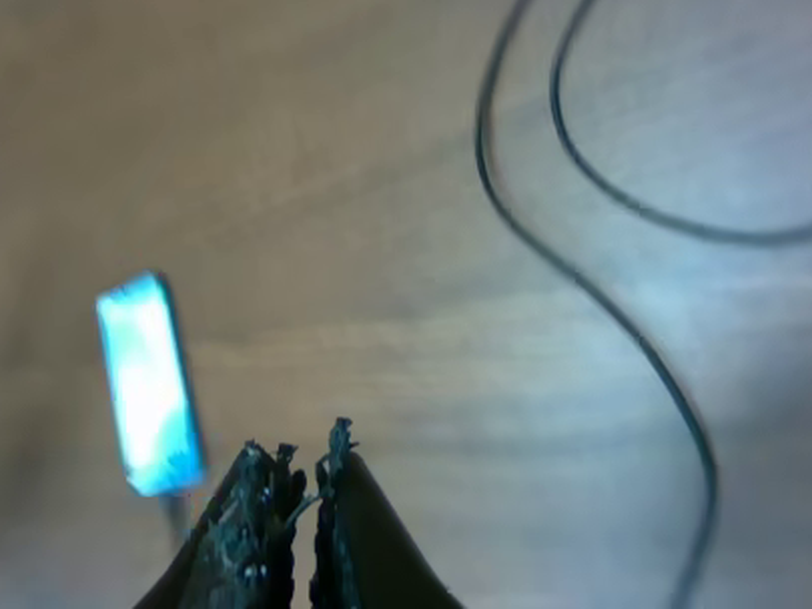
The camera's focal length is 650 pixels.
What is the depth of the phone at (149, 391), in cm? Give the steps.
True span: about 17.0 cm
Endpoints: (127, 282), (170, 494)
Span in the image = sqrt((170 - 127)^2 + (494 - 282)^2) = 216 px
Distance from the camera = focal length * true span / span in the image = 650 * 17.0 / 216 = 51.2 cm
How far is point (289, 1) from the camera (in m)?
0.495
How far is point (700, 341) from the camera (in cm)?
33.4
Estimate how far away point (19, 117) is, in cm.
65.1
